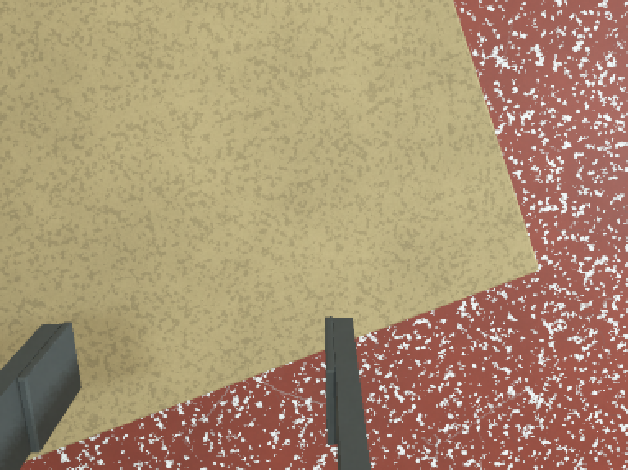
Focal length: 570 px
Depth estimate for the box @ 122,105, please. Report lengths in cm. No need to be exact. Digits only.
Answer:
18
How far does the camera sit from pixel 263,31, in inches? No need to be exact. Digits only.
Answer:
7
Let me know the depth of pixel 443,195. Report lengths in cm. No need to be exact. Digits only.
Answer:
19
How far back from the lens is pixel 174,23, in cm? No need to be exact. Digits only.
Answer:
17
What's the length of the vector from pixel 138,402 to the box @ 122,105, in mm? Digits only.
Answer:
98
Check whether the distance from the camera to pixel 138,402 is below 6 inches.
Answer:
No
